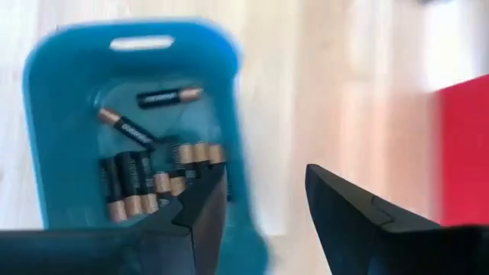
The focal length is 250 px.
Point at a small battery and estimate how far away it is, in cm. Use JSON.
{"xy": [114, 197], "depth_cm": 16.8}
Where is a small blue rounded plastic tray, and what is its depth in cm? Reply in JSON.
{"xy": [84, 76], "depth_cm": 15.0}
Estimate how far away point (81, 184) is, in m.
0.15
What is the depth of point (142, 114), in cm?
18.2
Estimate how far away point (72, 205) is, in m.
0.14
